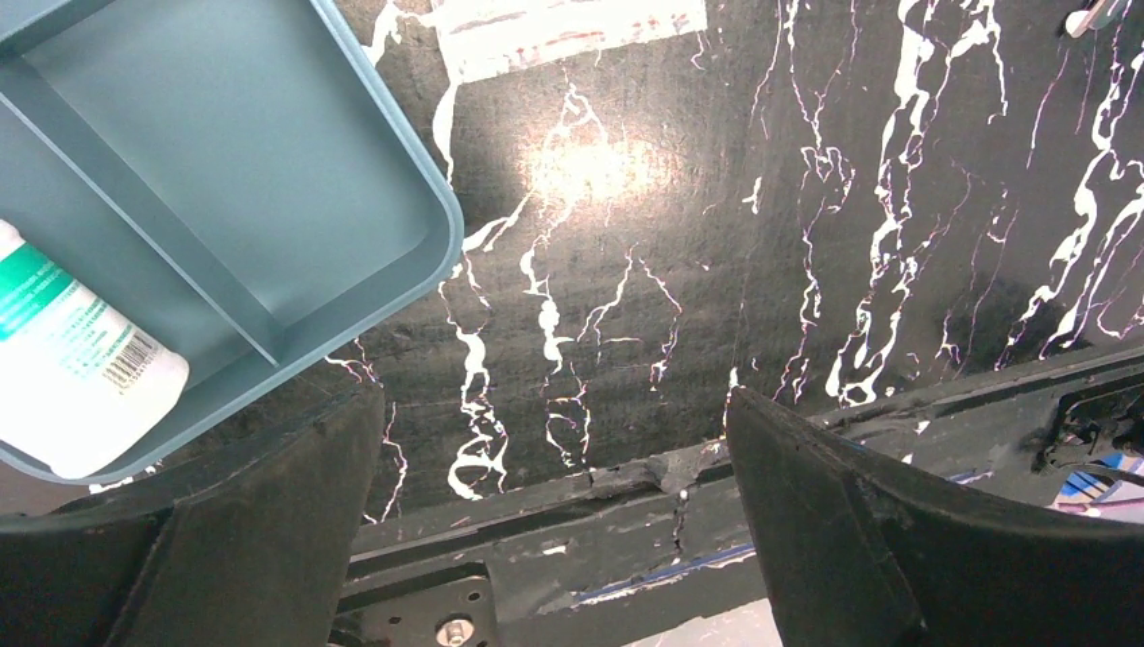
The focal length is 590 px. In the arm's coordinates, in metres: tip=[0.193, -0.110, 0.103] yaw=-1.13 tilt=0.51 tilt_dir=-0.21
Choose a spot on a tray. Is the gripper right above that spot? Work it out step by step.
Tray: pixel (217, 177)
Going straight down, the gripper lands at: (479, 275)
Offset right in the image ~ -0.081 m
Offset up in the image ~ 0.044 m
Image right, in the arm's axes = (cos(yaw), sin(yaw)) = (cos(-1.13), sin(-1.13)) = (0.427, -0.904)
Image up, in the arm's axes = (-sin(yaw), cos(yaw)) = (0.904, 0.427)
Move = offset right * image right + offset up * image up = -0.081 * (0.427, -0.904) + 0.044 * (0.904, 0.427) = (0.005, 0.092) m
New position = tip + move = (0.193, -0.110) + (0.005, 0.092) = (0.198, -0.018) m
Length of the move = sqrt(0.005**2 + 0.092**2) = 0.092 m
Lined up (within 0.02 m)? 0.092 >= 0.02, so no
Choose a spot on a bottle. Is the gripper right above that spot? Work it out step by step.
Bottle: pixel (73, 356)
Going straight down, the gripper lands at: (479, 275)
Offset right in the image ~ -0.119 m
Offset up in the image ~ 0.006 m (measured parallel to the ground, though from here the point appears below the landing spot)
Image right, in the arm's axes = (cos(yaw), sin(yaw)) = (cos(-1.13), sin(-1.13)) = (0.427, -0.904)
Image up, in the arm's axes = (-sin(yaw), cos(yaw)) = (0.904, 0.427)
Move = offset right * image right + offset up * image up = -0.119 * (0.427, -0.904) + 0.006 * (0.904, 0.427) = (-0.045, 0.110) m
New position = tip + move = (0.193, -0.110) + (-0.045, 0.110) = (0.148, 0.000) m
Length of the move = sqrt((-0.045)**2 + 0.110**2) = 0.119 m
Lined up (within 0.02 m)? 0.119 >= 0.02, so no
